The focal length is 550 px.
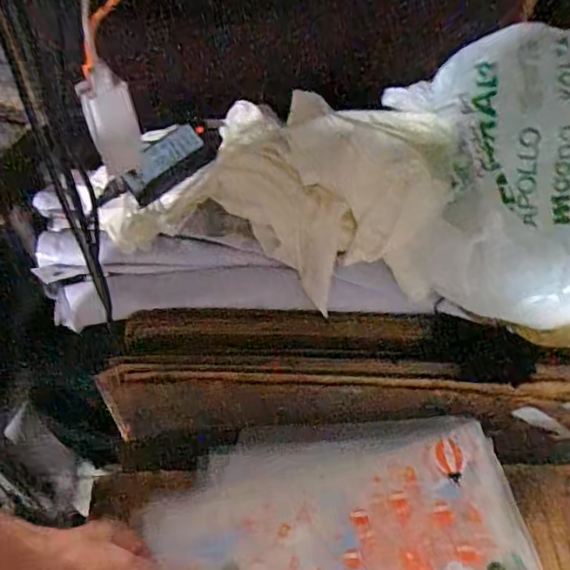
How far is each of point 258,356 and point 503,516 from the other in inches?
12.73

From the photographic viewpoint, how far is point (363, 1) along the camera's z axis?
59.2 centimetres

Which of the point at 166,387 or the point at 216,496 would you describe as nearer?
the point at 216,496

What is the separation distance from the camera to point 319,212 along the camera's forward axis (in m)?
0.675

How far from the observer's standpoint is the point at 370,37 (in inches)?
25.85

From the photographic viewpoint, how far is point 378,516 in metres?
0.586

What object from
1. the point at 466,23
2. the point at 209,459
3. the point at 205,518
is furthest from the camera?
the point at 466,23

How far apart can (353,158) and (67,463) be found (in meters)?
1.085

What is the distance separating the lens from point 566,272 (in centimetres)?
58.0

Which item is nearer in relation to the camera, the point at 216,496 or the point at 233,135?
the point at 216,496

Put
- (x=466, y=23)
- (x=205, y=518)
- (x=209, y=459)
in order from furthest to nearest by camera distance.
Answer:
1. (x=466, y=23)
2. (x=209, y=459)
3. (x=205, y=518)

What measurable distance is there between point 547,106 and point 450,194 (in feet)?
0.393

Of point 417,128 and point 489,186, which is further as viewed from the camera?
point 417,128

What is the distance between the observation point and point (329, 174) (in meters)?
0.671

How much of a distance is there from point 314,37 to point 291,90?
92 mm

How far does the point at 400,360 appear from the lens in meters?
0.662

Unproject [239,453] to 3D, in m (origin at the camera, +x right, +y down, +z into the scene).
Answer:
(-0.054, 0.203, 0.628)

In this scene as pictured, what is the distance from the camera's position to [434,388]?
65.7 cm

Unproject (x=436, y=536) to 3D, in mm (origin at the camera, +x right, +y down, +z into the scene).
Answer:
(163, 273, 577)

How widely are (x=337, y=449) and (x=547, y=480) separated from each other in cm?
23.4

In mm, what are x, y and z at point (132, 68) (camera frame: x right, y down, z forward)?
(-179, -247, 653)

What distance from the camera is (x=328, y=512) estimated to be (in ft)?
1.929
